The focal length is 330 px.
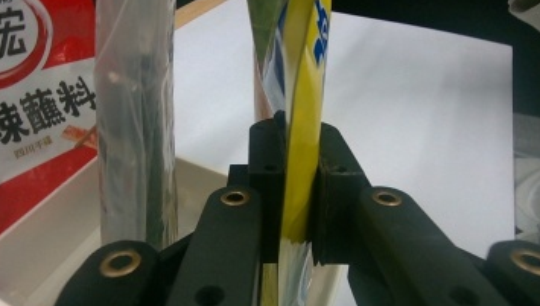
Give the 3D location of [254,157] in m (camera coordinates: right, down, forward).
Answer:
(-0.004, 0.001, 0.091)

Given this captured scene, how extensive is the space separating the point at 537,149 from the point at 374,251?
5.401 ft

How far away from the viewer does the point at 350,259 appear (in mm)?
87

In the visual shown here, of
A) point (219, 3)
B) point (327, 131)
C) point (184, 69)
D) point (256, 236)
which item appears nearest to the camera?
point (256, 236)

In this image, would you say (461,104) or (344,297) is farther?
(461,104)

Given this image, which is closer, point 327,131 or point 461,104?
point 327,131

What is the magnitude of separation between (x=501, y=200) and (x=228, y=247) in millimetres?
326

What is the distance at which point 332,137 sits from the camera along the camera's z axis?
0.104 metres

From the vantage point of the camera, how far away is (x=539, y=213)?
346 millimetres

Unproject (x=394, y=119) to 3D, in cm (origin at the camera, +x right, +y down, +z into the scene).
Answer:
(14.6, -3.9, 38.8)

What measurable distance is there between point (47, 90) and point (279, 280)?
225 mm

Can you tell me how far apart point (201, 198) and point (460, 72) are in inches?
16.14

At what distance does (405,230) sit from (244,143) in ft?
0.953

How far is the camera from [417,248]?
6.1 cm

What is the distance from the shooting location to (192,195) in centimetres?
27.7

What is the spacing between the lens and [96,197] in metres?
0.255

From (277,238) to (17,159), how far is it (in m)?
0.211

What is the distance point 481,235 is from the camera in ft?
0.893

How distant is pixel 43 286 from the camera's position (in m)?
0.228

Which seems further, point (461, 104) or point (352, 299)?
point (461, 104)

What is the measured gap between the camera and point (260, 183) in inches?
3.31

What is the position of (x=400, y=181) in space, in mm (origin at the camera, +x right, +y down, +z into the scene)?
(125, 28, 314)

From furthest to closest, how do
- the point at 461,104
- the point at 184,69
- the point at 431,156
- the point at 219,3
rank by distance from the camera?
the point at 219,3
the point at 184,69
the point at 461,104
the point at 431,156
